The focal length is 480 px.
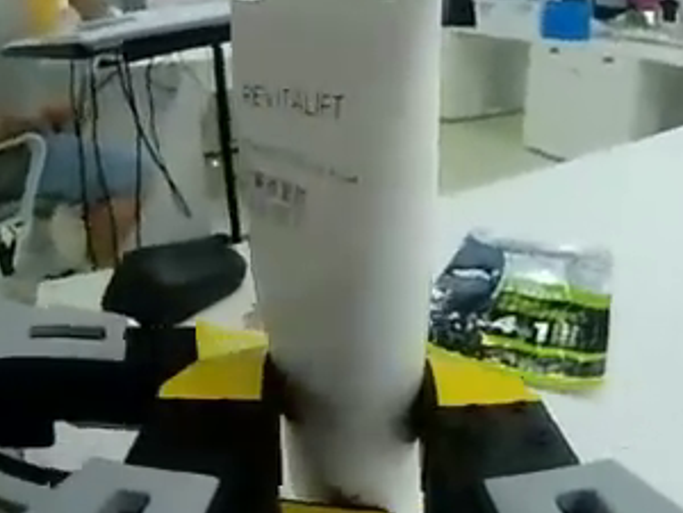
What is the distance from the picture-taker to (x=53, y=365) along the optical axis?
0.127m

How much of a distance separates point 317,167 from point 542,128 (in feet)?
9.710

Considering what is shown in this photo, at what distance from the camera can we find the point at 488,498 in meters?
0.063

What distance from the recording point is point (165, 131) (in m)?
1.548

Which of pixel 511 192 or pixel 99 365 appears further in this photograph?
pixel 511 192

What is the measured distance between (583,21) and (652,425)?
3.001m

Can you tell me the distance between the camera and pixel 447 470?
7.4 centimetres

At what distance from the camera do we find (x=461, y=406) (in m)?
0.092

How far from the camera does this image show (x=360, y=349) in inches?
3.77

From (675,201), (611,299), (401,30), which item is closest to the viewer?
(401,30)

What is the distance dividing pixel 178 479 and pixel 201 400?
0.084ft

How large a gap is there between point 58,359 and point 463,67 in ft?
11.649

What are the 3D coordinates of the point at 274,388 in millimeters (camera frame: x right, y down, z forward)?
(-15, 30, 106)

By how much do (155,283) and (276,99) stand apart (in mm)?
232

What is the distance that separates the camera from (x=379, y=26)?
0.217 feet

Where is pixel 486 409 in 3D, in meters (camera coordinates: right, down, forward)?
(0.028, 0.031, 0.089)

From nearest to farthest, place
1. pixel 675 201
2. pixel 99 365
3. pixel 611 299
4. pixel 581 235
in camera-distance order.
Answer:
pixel 99 365 → pixel 611 299 → pixel 581 235 → pixel 675 201

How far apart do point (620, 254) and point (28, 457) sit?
16.24 inches

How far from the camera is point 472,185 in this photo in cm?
238.7

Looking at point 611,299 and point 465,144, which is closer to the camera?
point 611,299

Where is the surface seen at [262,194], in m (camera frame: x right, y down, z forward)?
(-0.014, -0.011, 0.088)

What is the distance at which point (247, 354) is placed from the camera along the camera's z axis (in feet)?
0.368
